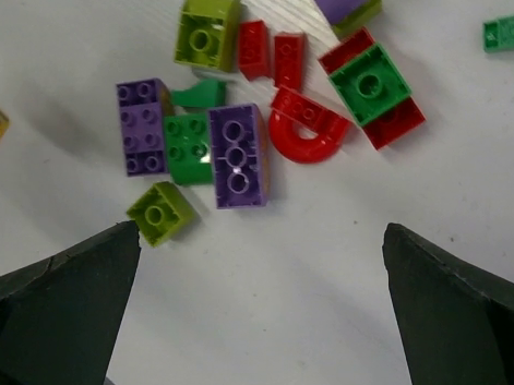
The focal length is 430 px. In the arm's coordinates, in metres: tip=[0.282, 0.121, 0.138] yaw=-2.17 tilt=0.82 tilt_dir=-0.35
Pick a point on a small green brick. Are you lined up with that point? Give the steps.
Small green brick: at (163, 211)
Where the gripper would land if lowered vertically: (321, 189)
Error right in the image ≈ -0.101 m
Error up in the image ≈ -0.016 m
Image right, in the arm's axes = (cos(yaw), sin(yaw)) = (cos(-2.17), sin(-2.17)) = (-0.564, -0.826)
Image up, in the arm's axes = (-sin(yaw), cos(yaw)) = (0.826, -0.564)
Move = error right × image right + error up × image up = -0.101 × (-0.564, -0.826) + (-0.016) × (0.826, -0.564) = (0.044, 0.092) m
Target = tip + move = (0.282, 0.121) + (0.044, 0.092) = (0.326, 0.213) m
Length of the move = √(0.044² + 0.092²) = 0.102 m
Lined up (within 0.02 m)? 0.102 ≥ 0.02, so no
